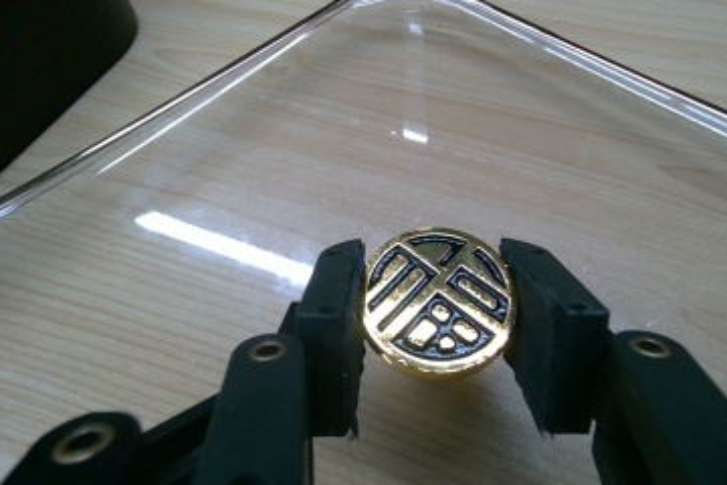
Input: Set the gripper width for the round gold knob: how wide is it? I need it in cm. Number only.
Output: 3.0
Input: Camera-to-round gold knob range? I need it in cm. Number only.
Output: 8.7
